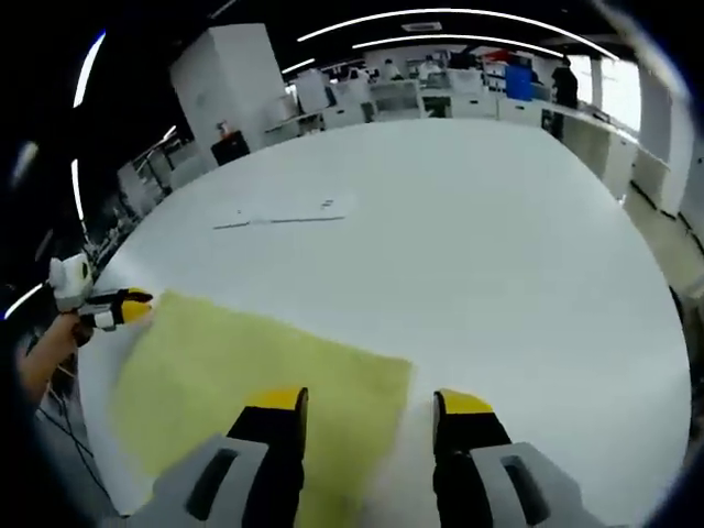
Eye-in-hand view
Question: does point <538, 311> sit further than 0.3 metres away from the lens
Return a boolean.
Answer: False

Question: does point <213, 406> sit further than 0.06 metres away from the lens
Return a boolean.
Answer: True

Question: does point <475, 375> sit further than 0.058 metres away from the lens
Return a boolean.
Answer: True

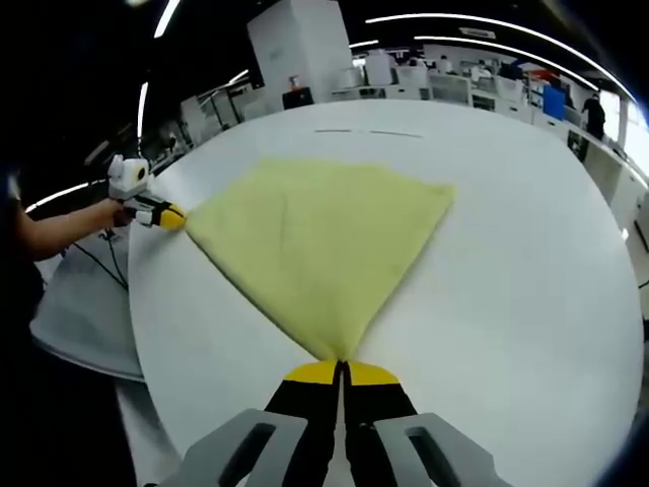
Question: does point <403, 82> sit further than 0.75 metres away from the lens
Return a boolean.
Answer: True

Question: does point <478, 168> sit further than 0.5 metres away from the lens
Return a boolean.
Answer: False

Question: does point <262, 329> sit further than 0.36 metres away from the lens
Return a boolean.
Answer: False

